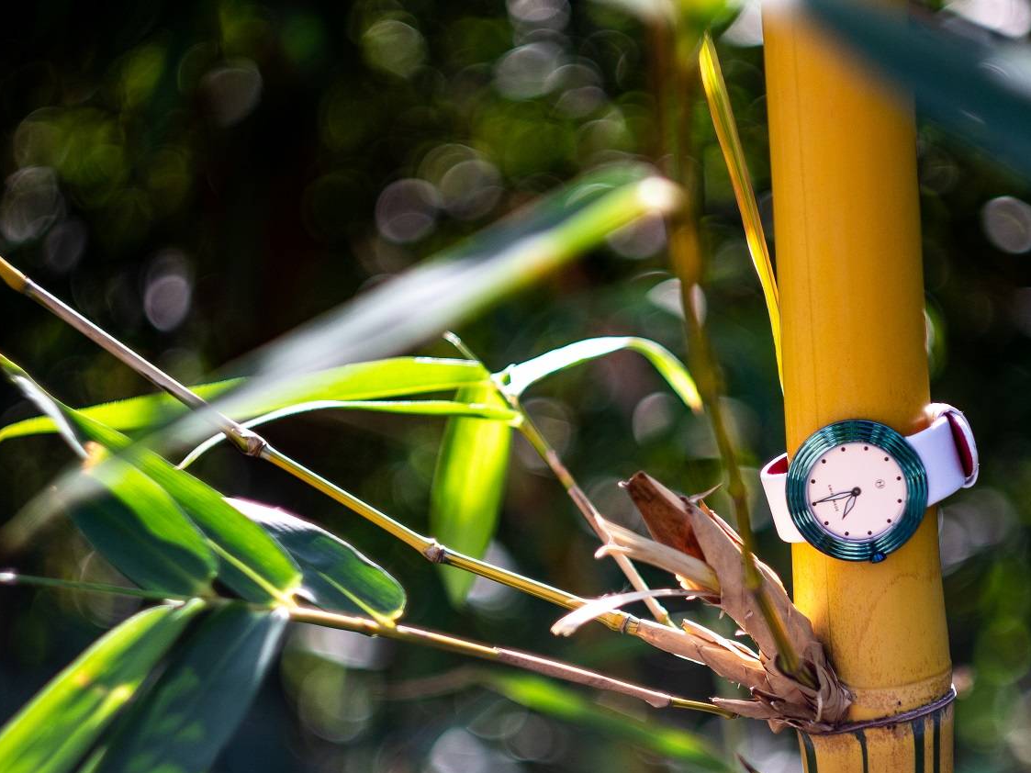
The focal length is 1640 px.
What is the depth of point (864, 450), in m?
0.436
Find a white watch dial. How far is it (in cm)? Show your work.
Location: (855, 492)
Edge pixels: (809, 469), (902, 513)
Size in pixels = √((902 - 809)² + (513 - 469)²) = 103 px
Actual size ≈ 2.7 cm
Distance = focal length × actual size / size in pixels = 1640 × 2.7 / 103 = 43.0 cm
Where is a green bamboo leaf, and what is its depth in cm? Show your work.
Location: (462, 280)
Edge pixels: (184, 435), (667, 182)
Size in pixels = √((667 - 184)² + (435 - 182)²) = 545 px
Actual size ≈ 12.1 cm
Distance = focal length × actual size / size in pixels = 1640 × 12.1 / 545 = 36.4 cm
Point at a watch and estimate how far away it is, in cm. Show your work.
Location: (869, 484)
Edge pixels: (775, 515), (975, 443)
Size in pixels = √((975 - 775)² + (515 - 443)²) = 213 px
Actual size ≈ 5.7 cm
Distance = focal length × actual size / size in pixels = 1640 × 5.7 / 213 = 43.9 cm
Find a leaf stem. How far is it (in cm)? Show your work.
Location: (499, 658)
Edge pixels: (289, 610), (731, 713)
Size in pixels = √((731 - 289)² + (713 - 610)²) = 454 px
Actual size ≈ 12.5 cm
Distance = focal length × actual size / size in pixels = 1640 × 12.5 / 454 = 45.2 cm
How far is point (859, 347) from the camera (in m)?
0.436
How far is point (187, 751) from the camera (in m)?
0.439
